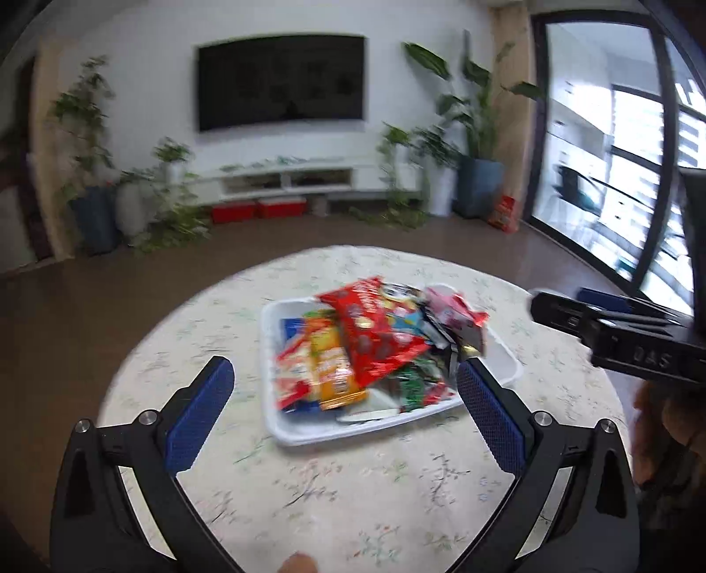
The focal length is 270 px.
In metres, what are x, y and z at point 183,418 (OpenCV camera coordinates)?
(-0.048, 0.041, 0.064)

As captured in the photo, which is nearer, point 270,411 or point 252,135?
point 270,411

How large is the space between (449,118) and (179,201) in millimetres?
2266

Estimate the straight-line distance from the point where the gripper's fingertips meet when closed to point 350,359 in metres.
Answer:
0.136

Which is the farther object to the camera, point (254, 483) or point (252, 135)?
point (252, 135)

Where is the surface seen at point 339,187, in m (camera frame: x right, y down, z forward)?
(-0.045, -0.760, 2.071)

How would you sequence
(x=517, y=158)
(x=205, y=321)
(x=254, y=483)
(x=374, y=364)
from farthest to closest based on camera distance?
1. (x=517, y=158)
2. (x=205, y=321)
3. (x=374, y=364)
4. (x=254, y=483)

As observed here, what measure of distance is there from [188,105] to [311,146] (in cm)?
104.1

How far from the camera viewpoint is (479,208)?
2.201 m

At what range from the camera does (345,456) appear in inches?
7.81

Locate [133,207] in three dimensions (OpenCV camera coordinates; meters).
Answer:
(-1.653, -0.589, 1.590)

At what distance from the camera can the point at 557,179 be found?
1.964 meters

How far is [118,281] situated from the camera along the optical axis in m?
1.323

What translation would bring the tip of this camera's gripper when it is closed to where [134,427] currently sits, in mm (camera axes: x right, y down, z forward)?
(-62, 8, -77)

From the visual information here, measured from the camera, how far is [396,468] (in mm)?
187

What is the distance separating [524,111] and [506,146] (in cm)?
40.3

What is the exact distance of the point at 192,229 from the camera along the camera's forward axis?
1.795 m

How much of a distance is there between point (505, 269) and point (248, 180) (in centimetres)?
194.8

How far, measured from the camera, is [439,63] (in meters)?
1.564

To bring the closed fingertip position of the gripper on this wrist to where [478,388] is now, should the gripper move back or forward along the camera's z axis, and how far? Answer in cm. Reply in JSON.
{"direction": "back", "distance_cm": 4.3}

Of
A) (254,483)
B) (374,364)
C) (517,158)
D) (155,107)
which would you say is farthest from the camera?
(517,158)

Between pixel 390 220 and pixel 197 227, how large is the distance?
148.6cm

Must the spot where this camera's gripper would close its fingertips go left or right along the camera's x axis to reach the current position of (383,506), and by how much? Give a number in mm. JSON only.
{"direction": "right", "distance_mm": 30}

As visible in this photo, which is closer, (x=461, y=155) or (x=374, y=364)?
(x=374, y=364)

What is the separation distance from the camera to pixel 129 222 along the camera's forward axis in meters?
1.628

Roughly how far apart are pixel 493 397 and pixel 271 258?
153.2 cm

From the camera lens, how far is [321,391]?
0.765 feet
